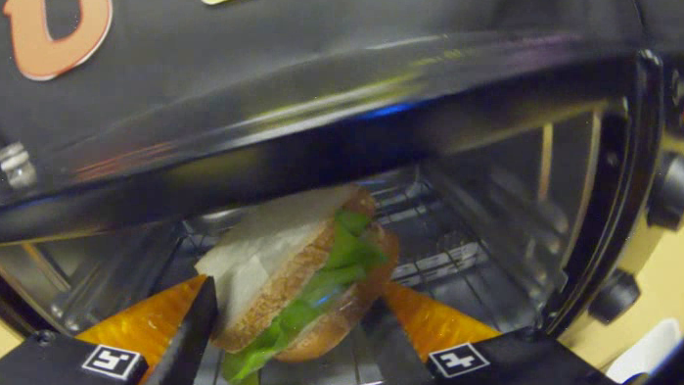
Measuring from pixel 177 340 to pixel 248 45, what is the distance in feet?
1.550

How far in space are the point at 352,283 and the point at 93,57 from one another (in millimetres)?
560

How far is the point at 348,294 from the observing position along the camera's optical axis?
12.5 cm

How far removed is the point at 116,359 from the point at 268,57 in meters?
0.484

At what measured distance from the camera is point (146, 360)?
0.239ft

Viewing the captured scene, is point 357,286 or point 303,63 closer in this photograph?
point 357,286

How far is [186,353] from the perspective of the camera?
3.59 inches

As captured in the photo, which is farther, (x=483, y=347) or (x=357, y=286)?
(x=357, y=286)

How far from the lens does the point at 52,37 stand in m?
0.310

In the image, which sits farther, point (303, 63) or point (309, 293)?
point (303, 63)

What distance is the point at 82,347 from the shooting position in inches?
2.46

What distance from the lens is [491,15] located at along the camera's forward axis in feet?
1.523

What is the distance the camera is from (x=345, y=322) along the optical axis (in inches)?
4.96

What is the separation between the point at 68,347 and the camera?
0.059 meters

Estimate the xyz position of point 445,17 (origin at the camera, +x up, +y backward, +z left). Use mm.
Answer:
(340, -463, -206)

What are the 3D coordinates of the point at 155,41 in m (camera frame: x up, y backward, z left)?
(0.275, -0.387, 0.293)

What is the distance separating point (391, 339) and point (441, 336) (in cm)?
2.0
